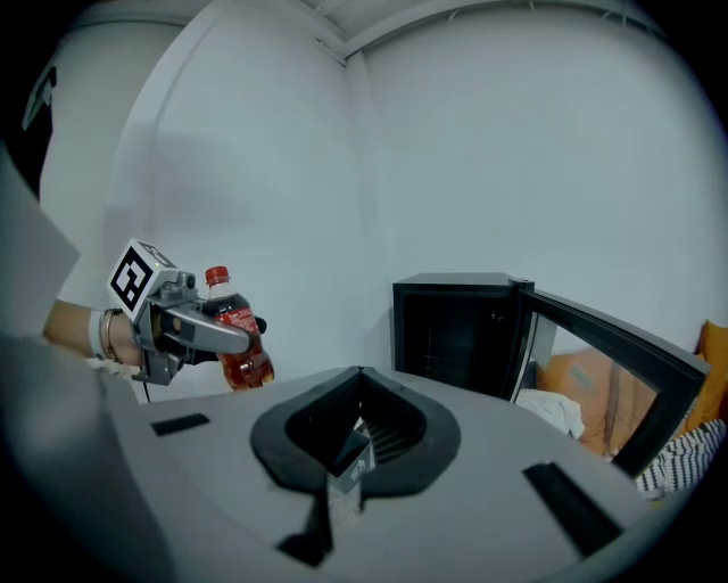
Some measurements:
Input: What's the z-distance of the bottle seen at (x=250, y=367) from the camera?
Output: about 0.17 m
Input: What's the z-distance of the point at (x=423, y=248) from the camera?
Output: about 0.79 m
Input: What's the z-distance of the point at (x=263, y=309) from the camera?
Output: about 0.54 m
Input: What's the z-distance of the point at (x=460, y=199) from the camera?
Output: about 0.66 m
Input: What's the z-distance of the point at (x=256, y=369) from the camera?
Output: about 0.18 m
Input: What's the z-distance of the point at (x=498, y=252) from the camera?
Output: about 0.62 m
